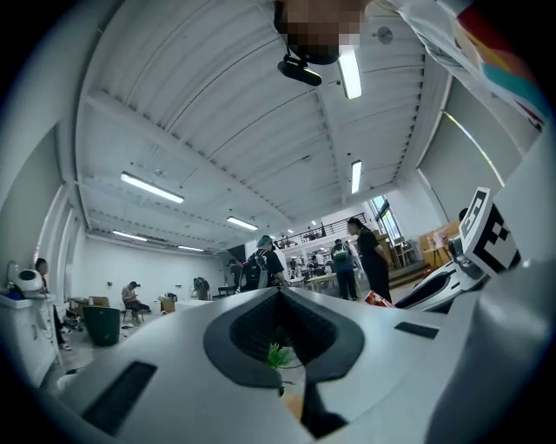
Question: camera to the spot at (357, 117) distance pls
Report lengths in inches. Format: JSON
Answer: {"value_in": 60.0}

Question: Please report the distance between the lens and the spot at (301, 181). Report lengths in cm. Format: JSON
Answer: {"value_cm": 289.2}

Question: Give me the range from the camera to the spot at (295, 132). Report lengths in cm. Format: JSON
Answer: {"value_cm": 172.9}

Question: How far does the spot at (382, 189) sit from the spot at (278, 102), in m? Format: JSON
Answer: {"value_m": 4.102}

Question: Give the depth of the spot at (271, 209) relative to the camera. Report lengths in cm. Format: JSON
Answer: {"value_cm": 366.9}

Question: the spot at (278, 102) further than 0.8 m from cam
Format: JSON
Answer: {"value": true}

